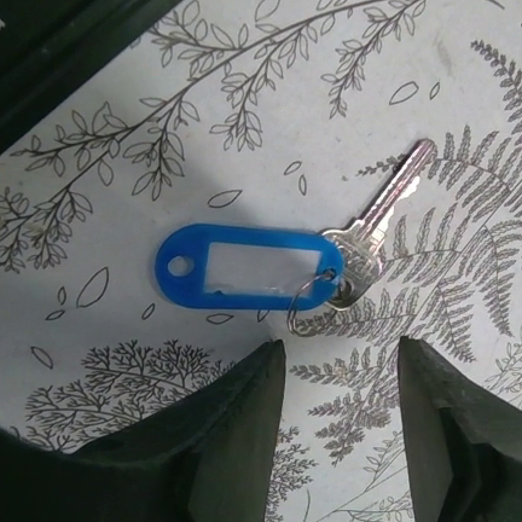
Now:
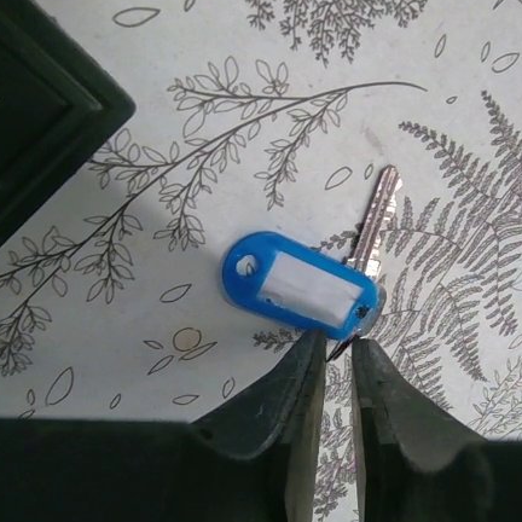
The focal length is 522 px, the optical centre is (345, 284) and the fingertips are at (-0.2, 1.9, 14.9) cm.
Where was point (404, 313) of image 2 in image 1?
[445, 252]
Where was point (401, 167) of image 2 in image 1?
[466, 91]
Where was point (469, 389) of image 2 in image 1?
[494, 343]
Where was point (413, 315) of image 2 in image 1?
[454, 256]
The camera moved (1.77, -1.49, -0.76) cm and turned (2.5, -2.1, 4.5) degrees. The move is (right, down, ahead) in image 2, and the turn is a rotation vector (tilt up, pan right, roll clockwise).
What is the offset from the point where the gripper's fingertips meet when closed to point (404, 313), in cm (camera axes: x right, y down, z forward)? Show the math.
In image 1: (445, 252)
Lens distortion: small
Corrected for the turn = (445, 252) rotated by (-2.5, 2.1, -4.5) degrees = (463, 266)
Parallax in x = 463 - 404 = 59 px
Pixels from centre = 463 - 345 = 118 px
Depth = (focal length × move right - pixels from centre × move ahead) / parallax = (522 × 1.77 - 118 × (-0.76)) / 59 = (923.94 - (-89.68)) / 59 = 1013.62 / 59 = 17.2 cm
Right of the camera = (x - centre x) × depth / focal length = (404 - 345) × 17.2 / 522 = 1.9 cm
Down from the camera = (y - centre y) × depth / focal length = (313 - 284) × 17.2 / 522 = 1.0 cm
Offset = (right, down, depth) - fingertips = (1.9, 1.0, 17.2) - (-0.2, 1.9, 14.9) = (2.1, -0.9, 2.3) cm
Between the fingers? no
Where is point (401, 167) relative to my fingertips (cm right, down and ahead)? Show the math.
In image 1: (466, 91)
Lens distortion: small
Corrected for the turn = (466, 91) rotated by (-2.5, 2.1, -4.5) degrees = (470, 105)
Parallax in x = 470 - 401 = 69 px
Pixels from centre = 470 - 345 = 125 px
Depth = (focal length × move right - pixels from centre × move ahead) / parallax = (522 × 1.77 - 125 × (-0.76)) / 69 = (923.94 - (-95)) / 69 = 1018.94 / 69 = 14.8 cm
Right of the camera = (x - centre x) × depth / focal length = (401 - 345) × 14.8 / 522 = 1.6 cm
Down from the camera = (y - centre y) × depth / focal length = (167 - 284) × 14.8 / 522 = -3.3 cm
Offset = (right, down, depth) - fingertips = (1.6, -3.3, 14.8) - (-0.2, 1.9, 14.9) = (1.8, -5.2, -0.1) cm
Between the fingers? no
